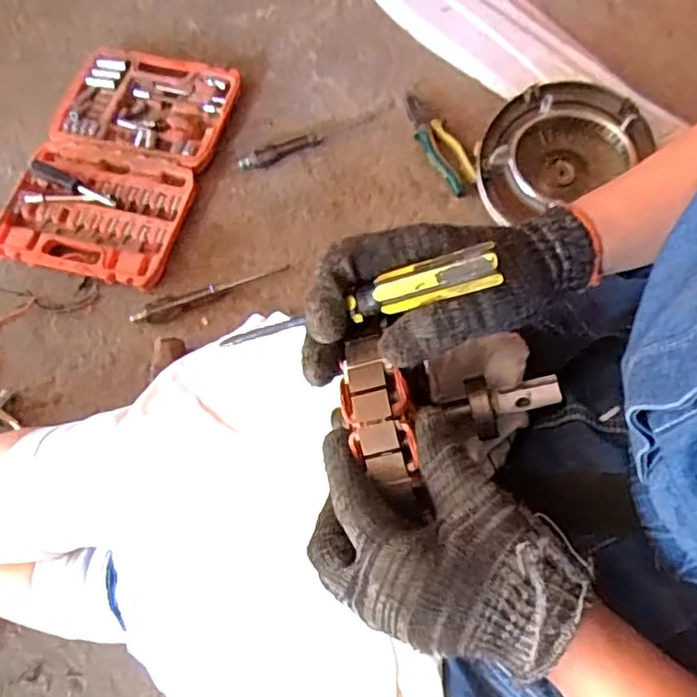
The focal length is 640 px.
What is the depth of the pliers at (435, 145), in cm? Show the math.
Edges: (404, 96), (474, 191)
Real size across the line of sight ≈ 17.1 cm
Apparent size = √((474 − 404)² + (191 − 96)²) = 118 px
Distance = focal length × real size ÷ apparent size = 640 × 17.1 ÷ 118 = 92.7 cm
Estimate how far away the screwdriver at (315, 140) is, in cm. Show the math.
Edges: (239, 169), (372, 111)
Real size across the line of sight ≈ 20.9 cm
Apparent size = √((372 − 239)² + (169 − 111)²) = 145 px
Distance = focal length × real size ÷ apparent size = 640 × 20.9 ÷ 145 = 92.2 cm
